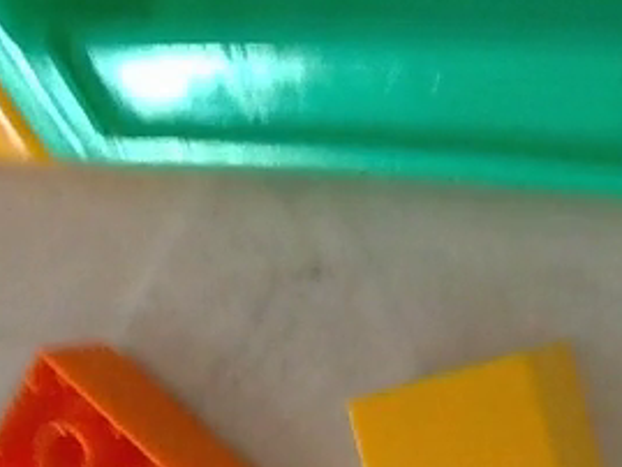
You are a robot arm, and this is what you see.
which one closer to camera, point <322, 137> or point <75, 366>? point <322, 137>
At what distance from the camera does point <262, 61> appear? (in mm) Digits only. 142
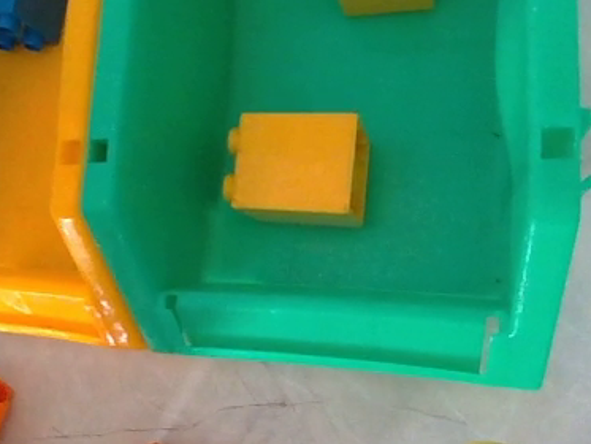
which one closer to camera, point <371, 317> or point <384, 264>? point <371, 317>
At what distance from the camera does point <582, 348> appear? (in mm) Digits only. 202
